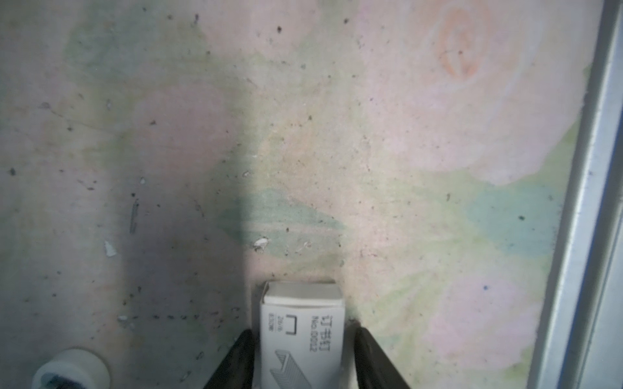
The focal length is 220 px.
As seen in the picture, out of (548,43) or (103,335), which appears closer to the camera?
(548,43)

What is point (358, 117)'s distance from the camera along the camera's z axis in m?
0.081

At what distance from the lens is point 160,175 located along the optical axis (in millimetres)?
86

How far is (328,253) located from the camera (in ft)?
0.295

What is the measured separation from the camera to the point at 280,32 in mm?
76

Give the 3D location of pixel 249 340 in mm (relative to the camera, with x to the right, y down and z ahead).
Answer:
(-21, 47, 86)

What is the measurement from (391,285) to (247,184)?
2.80 inches

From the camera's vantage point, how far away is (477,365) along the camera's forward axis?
0.324 ft

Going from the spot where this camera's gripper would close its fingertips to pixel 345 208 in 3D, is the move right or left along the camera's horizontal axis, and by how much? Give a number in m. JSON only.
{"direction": "right", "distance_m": 0.018}

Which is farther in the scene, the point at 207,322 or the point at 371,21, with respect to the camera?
the point at 207,322

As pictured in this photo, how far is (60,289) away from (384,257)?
139mm

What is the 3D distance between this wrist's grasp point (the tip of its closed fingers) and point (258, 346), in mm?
19

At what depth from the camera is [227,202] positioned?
0.087 m

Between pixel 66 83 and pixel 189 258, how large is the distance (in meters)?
0.074

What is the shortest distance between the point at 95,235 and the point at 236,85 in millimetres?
81

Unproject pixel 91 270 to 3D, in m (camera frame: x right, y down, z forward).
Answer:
(-0.090, 0.023, 0.093)

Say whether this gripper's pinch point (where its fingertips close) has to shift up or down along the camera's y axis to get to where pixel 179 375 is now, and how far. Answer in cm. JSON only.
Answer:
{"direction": "down", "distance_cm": 1.9}

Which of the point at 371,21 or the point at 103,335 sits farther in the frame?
the point at 103,335

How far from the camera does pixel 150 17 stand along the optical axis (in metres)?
0.076

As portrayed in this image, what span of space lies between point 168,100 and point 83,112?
0.106ft

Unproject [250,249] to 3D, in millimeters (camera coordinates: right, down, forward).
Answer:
(-22, 15, 90)

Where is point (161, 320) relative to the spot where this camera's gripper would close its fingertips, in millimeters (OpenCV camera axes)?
(-62, -7, 2)

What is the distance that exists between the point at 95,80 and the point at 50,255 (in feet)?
0.230

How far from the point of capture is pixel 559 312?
0.094 metres

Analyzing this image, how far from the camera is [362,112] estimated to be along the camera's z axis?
0.081 metres
